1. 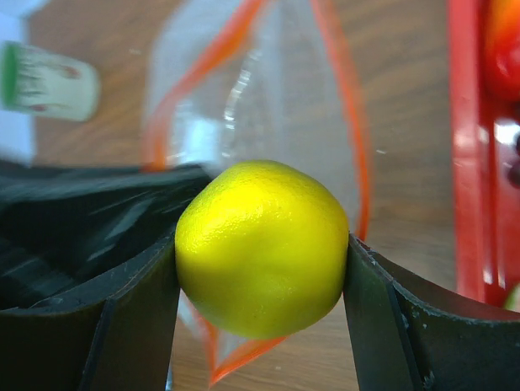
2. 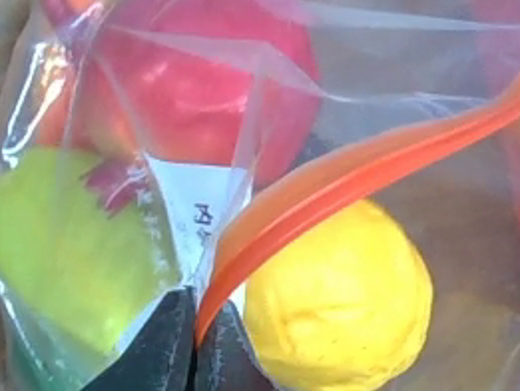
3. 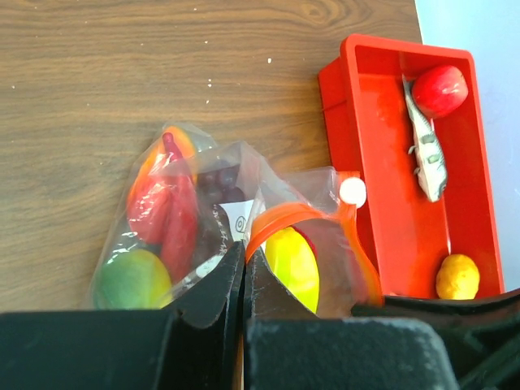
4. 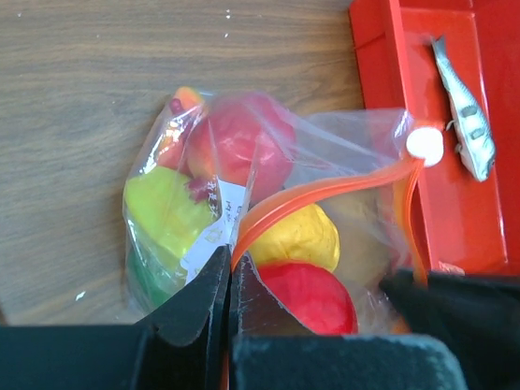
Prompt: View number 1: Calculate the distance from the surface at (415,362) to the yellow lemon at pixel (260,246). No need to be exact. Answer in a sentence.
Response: distance from the surface at (415,362) to the yellow lemon at pixel (260,246) is roughly 6cm

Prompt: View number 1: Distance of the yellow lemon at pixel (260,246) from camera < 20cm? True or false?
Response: true

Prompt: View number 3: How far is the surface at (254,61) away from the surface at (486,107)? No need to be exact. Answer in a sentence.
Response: Between the surface at (254,61) and the surface at (486,107), the distance is 45cm.

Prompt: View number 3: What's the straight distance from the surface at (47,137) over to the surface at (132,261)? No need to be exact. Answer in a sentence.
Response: The straight-line distance between the surface at (47,137) and the surface at (132,261) is 14cm.

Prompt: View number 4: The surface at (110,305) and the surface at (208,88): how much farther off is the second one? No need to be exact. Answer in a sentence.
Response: The camera's distance to the surface at (208,88) is greater than its distance to the surface at (110,305) by 5cm.

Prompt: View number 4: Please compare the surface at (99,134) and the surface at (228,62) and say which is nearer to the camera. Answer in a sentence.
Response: Of the surface at (99,134) and the surface at (228,62), the camera is closer to the surface at (99,134).

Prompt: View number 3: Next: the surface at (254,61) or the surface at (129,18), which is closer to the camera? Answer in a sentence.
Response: Between the surface at (254,61) and the surface at (129,18), the one that comes first in depth is the surface at (129,18).

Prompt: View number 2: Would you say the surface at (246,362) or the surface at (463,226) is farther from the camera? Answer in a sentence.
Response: Of the surface at (246,362) and the surface at (463,226), the one farther from the camera is the surface at (463,226).

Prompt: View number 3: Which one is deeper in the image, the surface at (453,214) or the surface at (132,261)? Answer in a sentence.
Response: Between the surface at (453,214) and the surface at (132,261), the one that lies farther from the camera is the surface at (453,214).

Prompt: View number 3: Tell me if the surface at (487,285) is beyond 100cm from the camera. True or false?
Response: false

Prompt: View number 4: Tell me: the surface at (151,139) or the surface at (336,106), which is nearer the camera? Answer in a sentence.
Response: From the camera's viewpoint, the closer of the surface at (151,139) and the surface at (336,106) is the surface at (151,139).

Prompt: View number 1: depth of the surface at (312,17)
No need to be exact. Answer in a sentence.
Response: The z-distance from the camera to the surface at (312,17) is 32cm.

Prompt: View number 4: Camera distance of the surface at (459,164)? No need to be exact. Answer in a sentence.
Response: Seen from the camera, the surface at (459,164) lies at a depth of 54cm.

